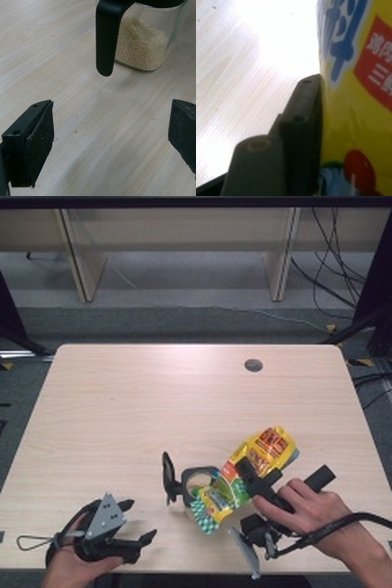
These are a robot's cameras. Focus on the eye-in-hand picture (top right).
(1) Along the viewing direction, how far away is pixel (224, 152)?
Solution: 14.6 inches
(2) Which has the larger distance to the camera, pixel (215, 3) or pixel (222, 55)?
Solution: Pixel (222, 55)
(3) Pixel (197, 101) or pixel (340, 22): which one is nearer the camera?
Solution: Pixel (340, 22)
(4) Looking at this photo, what's the depth of pixel (276, 17)?
Solution: 11.7 inches
